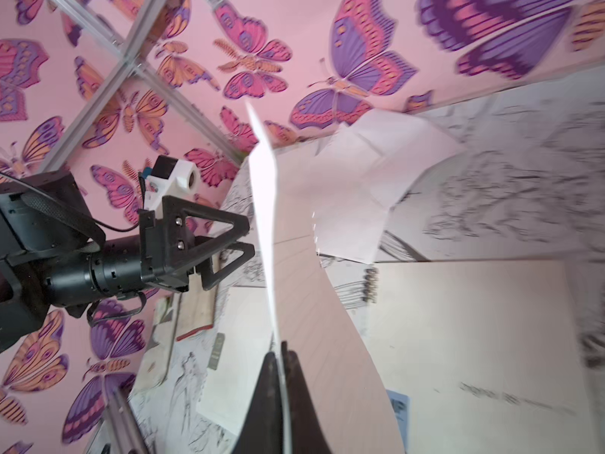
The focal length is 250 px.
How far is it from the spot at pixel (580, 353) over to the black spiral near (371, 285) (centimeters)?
19.3
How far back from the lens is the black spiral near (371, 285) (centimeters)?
37.3
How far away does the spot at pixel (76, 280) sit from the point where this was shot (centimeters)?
21.9
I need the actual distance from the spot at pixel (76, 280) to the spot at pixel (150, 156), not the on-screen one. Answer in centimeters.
57.8
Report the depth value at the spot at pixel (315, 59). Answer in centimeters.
48.8
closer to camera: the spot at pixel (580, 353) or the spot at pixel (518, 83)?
spot at pixel (580, 353)
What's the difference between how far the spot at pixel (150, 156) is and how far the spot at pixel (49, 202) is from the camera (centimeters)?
50.4
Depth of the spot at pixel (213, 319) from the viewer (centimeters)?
54.7
